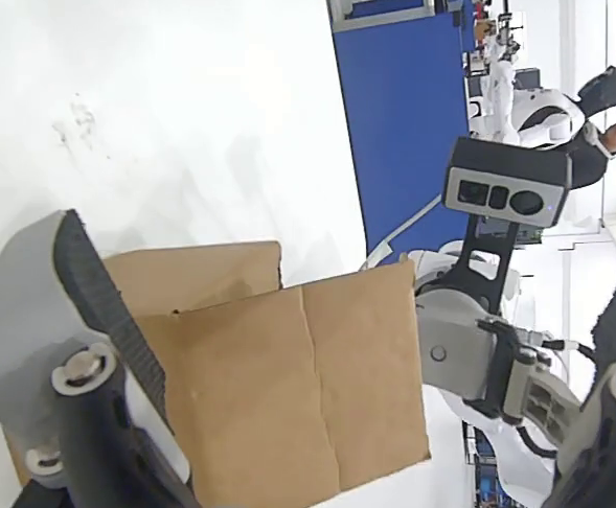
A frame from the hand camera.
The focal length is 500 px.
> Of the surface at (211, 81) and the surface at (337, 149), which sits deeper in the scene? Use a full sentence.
Of the pair the surface at (211, 81) and the surface at (337, 149), the one farther out is the surface at (337, 149).
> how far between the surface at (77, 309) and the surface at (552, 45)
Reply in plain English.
Straight-line distance, the surface at (77, 309) to the surface at (552, 45): 700.1 centimetres.
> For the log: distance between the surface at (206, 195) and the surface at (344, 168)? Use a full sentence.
The distance separating the surface at (206, 195) and the surface at (344, 168) is roughly 29.2 centimetres.
